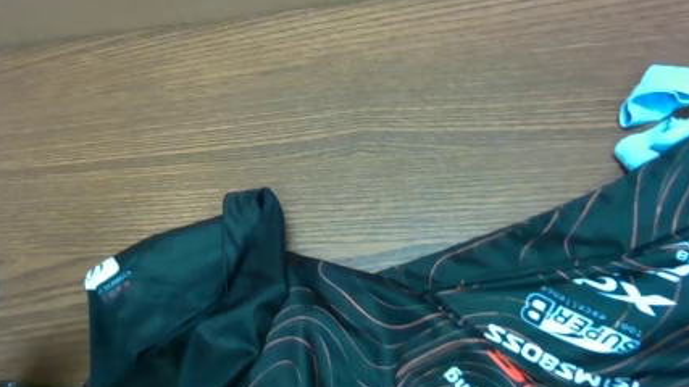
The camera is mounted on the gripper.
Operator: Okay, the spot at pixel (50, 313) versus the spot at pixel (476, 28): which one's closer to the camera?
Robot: the spot at pixel (50, 313)
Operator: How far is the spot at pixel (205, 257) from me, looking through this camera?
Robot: approx. 38 cm
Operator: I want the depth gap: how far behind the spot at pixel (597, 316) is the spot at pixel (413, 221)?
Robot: approx. 6 cm
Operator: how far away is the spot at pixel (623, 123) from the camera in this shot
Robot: approx. 41 cm
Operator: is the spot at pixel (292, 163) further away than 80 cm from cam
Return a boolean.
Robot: false
